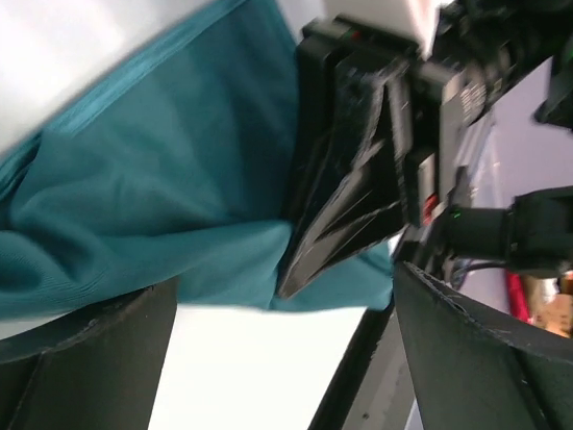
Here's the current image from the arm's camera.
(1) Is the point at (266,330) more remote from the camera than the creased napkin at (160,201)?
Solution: Yes
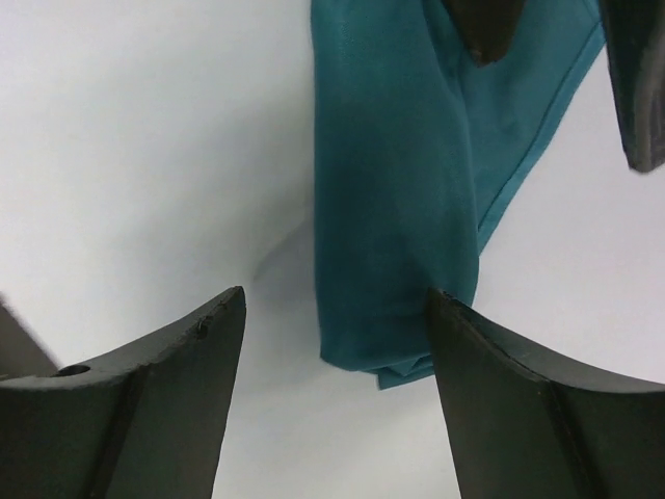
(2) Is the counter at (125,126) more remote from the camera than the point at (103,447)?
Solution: Yes
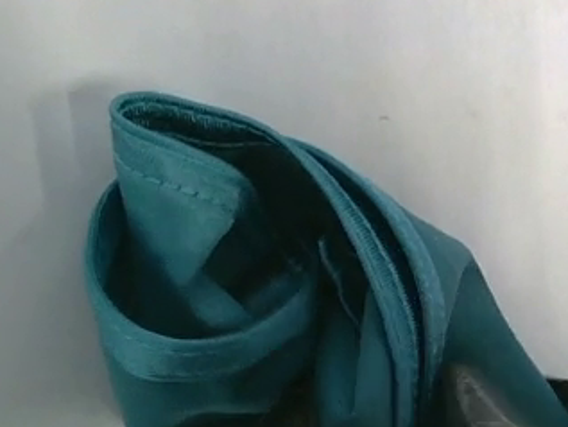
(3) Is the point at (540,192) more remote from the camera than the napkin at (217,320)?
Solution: Yes
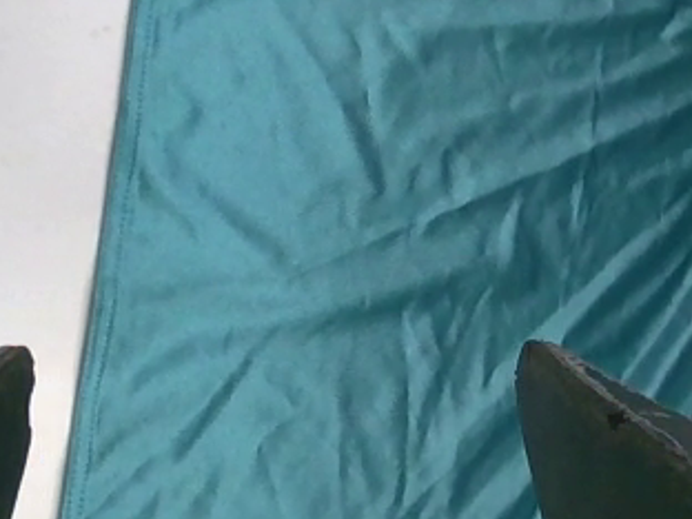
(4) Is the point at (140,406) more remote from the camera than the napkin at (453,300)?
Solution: No
